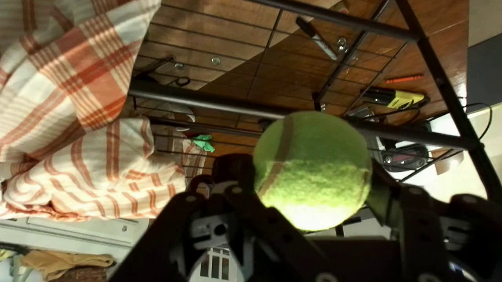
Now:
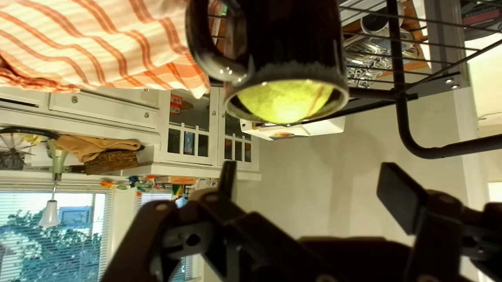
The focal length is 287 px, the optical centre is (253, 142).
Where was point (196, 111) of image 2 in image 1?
hidden
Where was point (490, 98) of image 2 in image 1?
hidden
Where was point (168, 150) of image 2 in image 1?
hidden
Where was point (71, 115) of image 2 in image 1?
[47, 229]
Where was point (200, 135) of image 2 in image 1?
hidden
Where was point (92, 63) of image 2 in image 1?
[113, 204]
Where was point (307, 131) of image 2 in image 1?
hidden
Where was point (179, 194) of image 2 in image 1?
out of view
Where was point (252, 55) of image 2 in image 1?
moved
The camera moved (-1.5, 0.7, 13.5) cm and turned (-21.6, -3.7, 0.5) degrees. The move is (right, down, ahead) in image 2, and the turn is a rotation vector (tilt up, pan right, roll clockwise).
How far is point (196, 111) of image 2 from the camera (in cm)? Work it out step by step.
In image 1: hidden, so can't triangulate
Estimated depth ≈ 249.2 cm
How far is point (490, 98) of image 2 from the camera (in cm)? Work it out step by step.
In image 1: hidden, so can't triangulate
Estimated depth ≈ 204.3 cm
